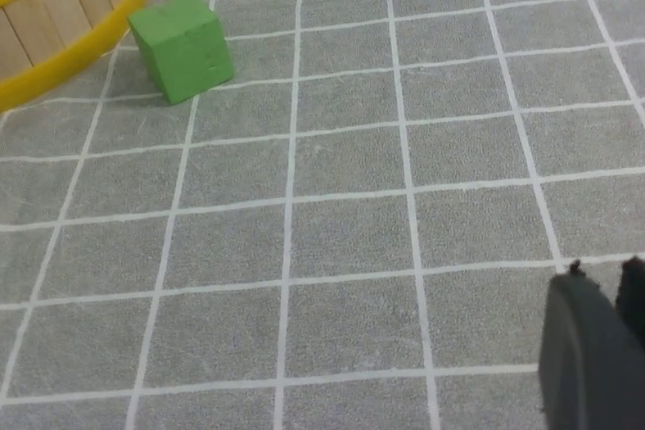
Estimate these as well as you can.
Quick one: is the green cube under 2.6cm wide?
no
